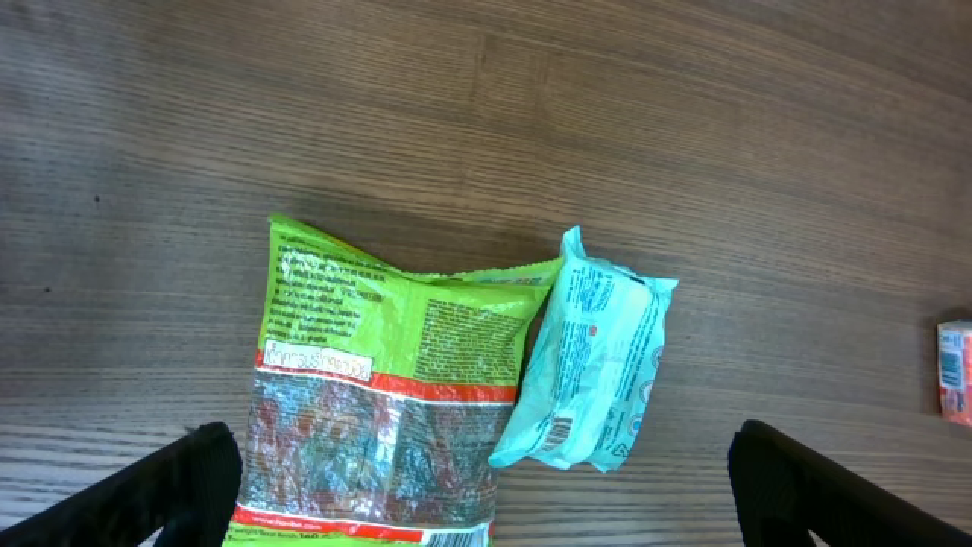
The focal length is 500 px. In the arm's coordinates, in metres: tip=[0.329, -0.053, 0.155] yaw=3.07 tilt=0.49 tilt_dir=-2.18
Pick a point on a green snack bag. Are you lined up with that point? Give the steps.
Green snack bag: pixel (389, 350)
Going straight down, the gripper lands at: (405, 336)
Error right in the image ≈ -0.008 m
Error up in the image ≈ -0.007 m
Image right, in the arm's axes = (cos(yaw), sin(yaw)) = (cos(3.07), sin(3.07)) = (-0.997, 0.072)
Image up, in the arm's axes = (-sin(yaw), cos(yaw)) = (-0.072, -0.997)
Move = error right × image right + error up × image up = -0.008 × (-0.997, 0.072) + (-0.007) × (-0.072, -0.997) = (0.008, 0.006) m
Target = tip + move = (0.329, -0.053) + (0.008, 0.006) = (0.337, -0.047) m
Length of the move = √(0.008² + 0.006²) = 0.010 m
Lined up (within 0.02 m)? 0.010 < 0.02, so yes
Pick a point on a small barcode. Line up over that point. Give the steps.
Small barcode: pixel (558, 432)
Going straight down, the gripper lands at: (405, 336)
Error right in the image ≈ 0.075 m
Error up in the image ≈ -0.049 m
Image right, in the arm's axes = (cos(yaw), sin(yaw)) = (cos(3.07), sin(3.07)) = (-0.997, 0.072)
Image up, in the arm's axes = (-sin(yaw), cos(yaw)) = (-0.072, -0.997)
Move = error right × image right + error up × image up = 0.075 × (-0.997, 0.072) + (-0.049) × (-0.072, -0.997) = (-0.071, 0.054) m
Target = tip + move = (0.329, -0.053) + (-0.071, 0.054) = (0.258, 0.001) m
Length of the move = √((-0.071)² + 0.054²) = 0.089 m
Lined up already (within 0.02 m)? 0.089 ≥ 0.02, so no
